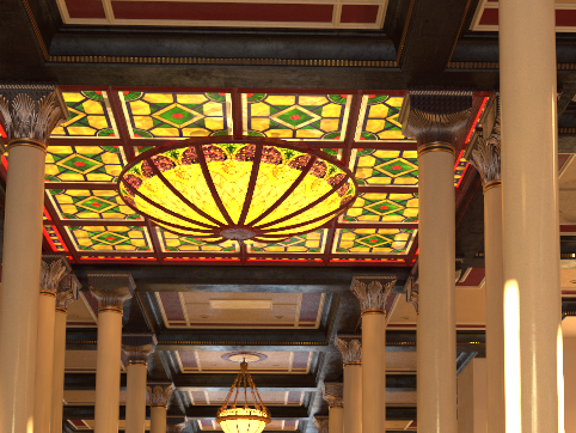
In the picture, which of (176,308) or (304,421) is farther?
(304,421)

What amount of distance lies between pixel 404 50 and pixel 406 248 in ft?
19.6

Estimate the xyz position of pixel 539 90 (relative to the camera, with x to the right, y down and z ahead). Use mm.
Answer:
(1540, -751, 6783)

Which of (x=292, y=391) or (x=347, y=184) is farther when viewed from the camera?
(x=292, y=391)

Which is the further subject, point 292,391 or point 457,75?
point 292,391

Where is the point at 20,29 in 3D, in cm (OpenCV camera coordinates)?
(-231, -154, 955)

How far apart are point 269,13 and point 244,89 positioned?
129 centimetres

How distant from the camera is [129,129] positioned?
39.3ft

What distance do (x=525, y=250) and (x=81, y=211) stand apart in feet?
28.9

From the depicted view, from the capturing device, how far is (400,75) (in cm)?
1027

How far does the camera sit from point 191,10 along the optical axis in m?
9.86

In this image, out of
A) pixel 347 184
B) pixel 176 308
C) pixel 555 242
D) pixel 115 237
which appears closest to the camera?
pixel 555 242

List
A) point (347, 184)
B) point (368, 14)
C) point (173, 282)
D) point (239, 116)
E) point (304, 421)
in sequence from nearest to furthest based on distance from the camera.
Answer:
point (368, 14) < point (239, 116) < point (347, 184) < point (173, 282) < point (304, 421)

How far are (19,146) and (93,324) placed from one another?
31.5 feet

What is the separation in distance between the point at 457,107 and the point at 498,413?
9.84 feet

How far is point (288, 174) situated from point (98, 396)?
494 centimetres

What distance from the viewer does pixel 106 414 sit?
1499 centimetres

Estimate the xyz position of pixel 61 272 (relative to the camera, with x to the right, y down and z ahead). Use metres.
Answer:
(-3.21, 0.79, 15.03)

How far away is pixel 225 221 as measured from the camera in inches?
511

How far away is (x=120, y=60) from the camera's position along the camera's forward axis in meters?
10.1

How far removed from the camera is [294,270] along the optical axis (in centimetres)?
1623

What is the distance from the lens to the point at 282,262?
1605 cm

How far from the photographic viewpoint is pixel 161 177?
40.9ft
